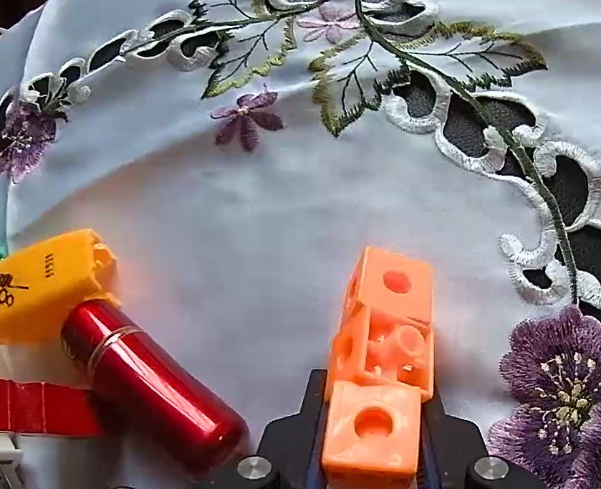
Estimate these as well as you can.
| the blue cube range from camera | Not visible |
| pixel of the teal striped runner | Can't see any teal striped runner |
